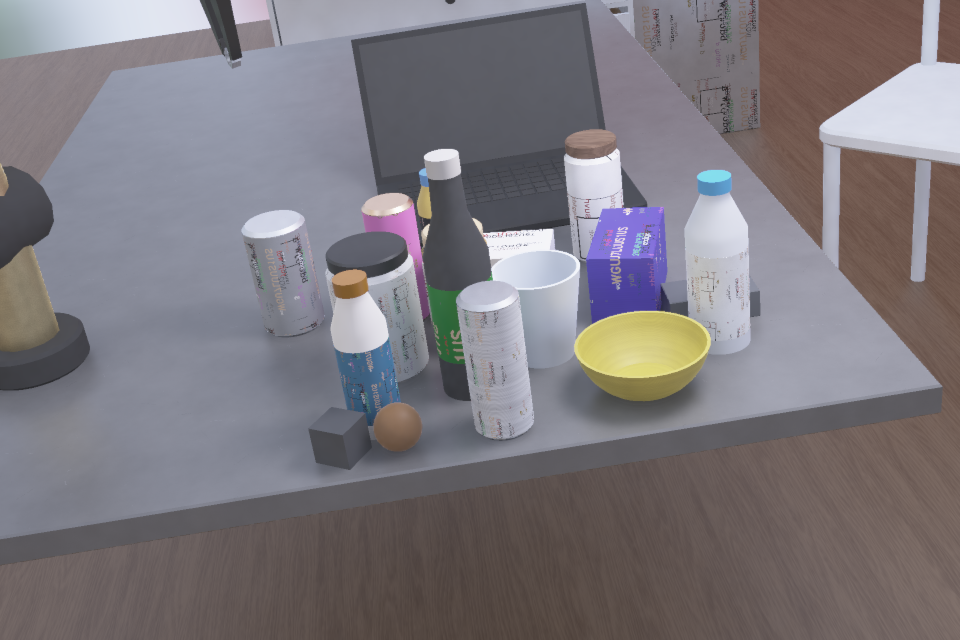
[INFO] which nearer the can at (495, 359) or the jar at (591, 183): the can
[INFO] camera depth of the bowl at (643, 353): 3.7 ft
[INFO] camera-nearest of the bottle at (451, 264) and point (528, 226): the bottle at (451, 264)
